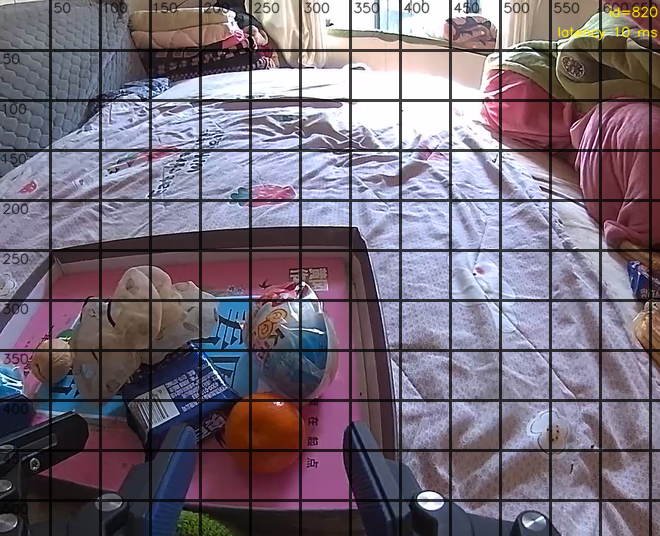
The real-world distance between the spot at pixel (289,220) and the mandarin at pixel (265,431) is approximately 26.2 centimeters.
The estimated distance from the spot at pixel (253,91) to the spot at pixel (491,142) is 71.3 centimeters.
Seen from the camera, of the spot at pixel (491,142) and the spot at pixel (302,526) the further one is the spot at pixel (491,142).
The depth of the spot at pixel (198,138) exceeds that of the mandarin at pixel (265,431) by 44.7 centimeters.
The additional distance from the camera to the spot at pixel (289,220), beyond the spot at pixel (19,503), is 32.2 centimeters.
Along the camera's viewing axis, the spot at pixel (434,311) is 26.6 centimeters out.
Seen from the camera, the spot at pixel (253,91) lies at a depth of 101.9 centimeters.
